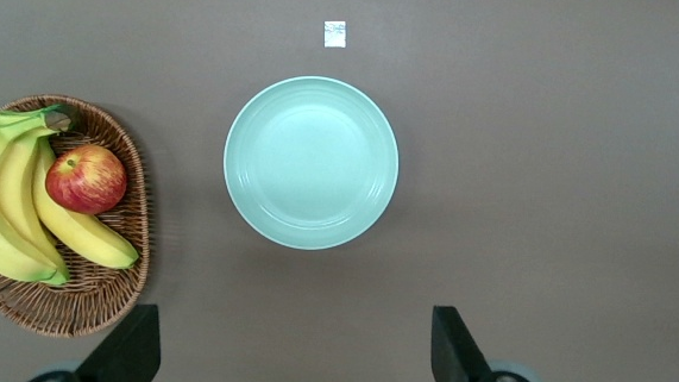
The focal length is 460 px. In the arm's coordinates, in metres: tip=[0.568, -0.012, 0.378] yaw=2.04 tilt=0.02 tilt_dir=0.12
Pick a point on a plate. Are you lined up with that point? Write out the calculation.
Plate: pixel (310, 148)
Spot straight below the gripper: (320, 158)
Gap right in the image ≈ -0.011 m
Gap up in the image ≈ 0.012 m
Image right, in the arm's axes = (cos(yaw), sin(yaw)) = (cos(2.04), sin(2.04)) = (-0.452, 0.892)
Image up, in the arm's axes = (-sin(yaw), cos(yaw)) = (-0.892, -0.452)
Move = gap right × image right + gap up × image up = -0.011 × (-0.452, 0.892) + 0.012 × (-0.892, -0.452) = (-0.006, -0.015) m
Target = tip + move = (0.568, -0.012) + (-0.006, -0.015) = (0.562, -0.027) m
Distance to move = √((-0.006)² + (-0.015)²) = 0.016 m
Lined up (within 0.02 m)? 0.016 < 0.02, so yes
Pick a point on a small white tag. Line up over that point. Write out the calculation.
Small white tag: pixel (334, 27)
Spot straight below the gripper: (320, 158)
Gap right in the image ≈ 0.021 m
Gap up in the image ≈ 0.151 m
Image right, in the arm's axes = (cos(yaw), sin(yaw)) = (cos(2.04), sin(2.04)) = (-0.452, 0.892)
Image up, in the arm's axes = (-sin(yaw), cos(yaw)) = (-0.892, -0.452)
Move = gap right × image right + gap up × image up = 0.021 × (-0.452, 0.892) + 0.151 × (-0.892, -0.452) = (-0.144, -0.050) m
Target = tip + move = (0.568, -0.012) + (-0.144, -0.050) = (0.424, -0.062) m
Distance to move = √((-0.144)² + (-0.050)²) = 0.152 m
Lined up before the move (within 0.02 m)? 0.152 ≥ 0.02, so no
